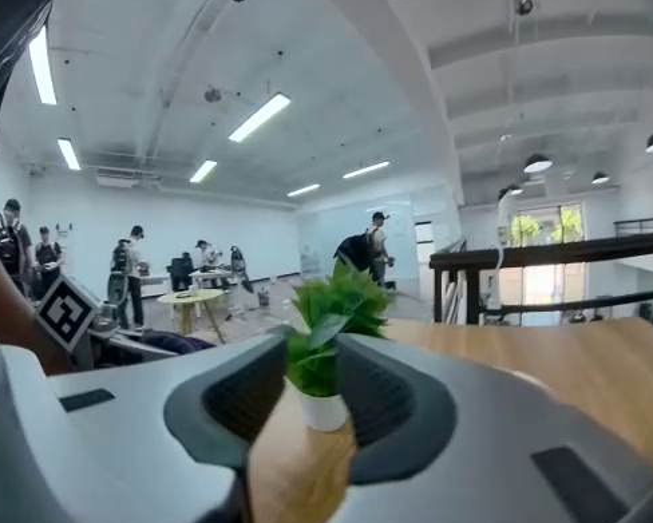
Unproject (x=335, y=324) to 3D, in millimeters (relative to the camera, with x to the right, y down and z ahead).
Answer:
(13, 92, 296)

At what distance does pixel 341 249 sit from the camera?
2.126 meters

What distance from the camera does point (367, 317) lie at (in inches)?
12.33

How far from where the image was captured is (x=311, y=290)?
33.2cm

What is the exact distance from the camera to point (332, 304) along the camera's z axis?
0.317 m

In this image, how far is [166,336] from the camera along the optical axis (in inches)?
9.03

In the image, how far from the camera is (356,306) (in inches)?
12.02

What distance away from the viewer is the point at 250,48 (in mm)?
1625

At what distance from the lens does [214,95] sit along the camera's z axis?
158.5 centimetres

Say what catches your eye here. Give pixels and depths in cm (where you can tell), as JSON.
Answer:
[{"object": "counter", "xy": [570, 385]}, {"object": "plant", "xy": [332, 316], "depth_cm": 30.7}]
